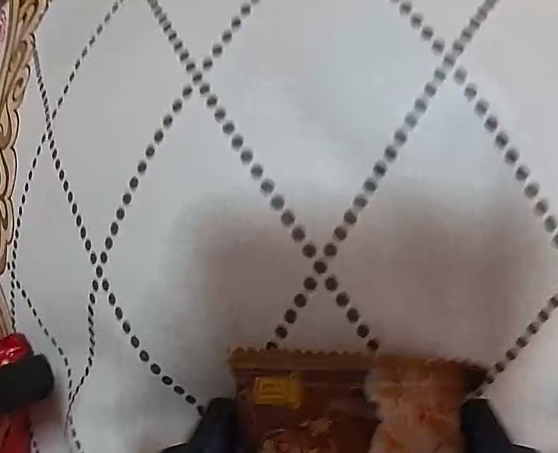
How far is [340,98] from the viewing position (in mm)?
81

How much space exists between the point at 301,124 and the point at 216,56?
0.091ft

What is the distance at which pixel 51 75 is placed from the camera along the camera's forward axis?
0.386 feet

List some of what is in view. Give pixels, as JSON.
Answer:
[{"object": "red packet", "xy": [8, 437]}]

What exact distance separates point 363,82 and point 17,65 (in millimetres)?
127

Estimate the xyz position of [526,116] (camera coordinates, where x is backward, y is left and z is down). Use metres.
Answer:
(-0.068, -0.044, -0.022)

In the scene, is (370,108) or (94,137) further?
(94,137)

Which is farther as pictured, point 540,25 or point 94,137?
point 94,137

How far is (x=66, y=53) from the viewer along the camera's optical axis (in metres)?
0.116

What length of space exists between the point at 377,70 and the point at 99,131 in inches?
2.72

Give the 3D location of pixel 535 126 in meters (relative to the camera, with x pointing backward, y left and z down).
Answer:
(-0.068, -0.045, -0.020)

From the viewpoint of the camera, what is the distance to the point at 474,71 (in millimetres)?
72

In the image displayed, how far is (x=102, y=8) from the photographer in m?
0.112

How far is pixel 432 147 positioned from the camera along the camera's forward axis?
75mm

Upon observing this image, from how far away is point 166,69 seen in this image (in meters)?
0.097

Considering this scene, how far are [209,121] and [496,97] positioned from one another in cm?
5.8

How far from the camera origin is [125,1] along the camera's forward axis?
109mm
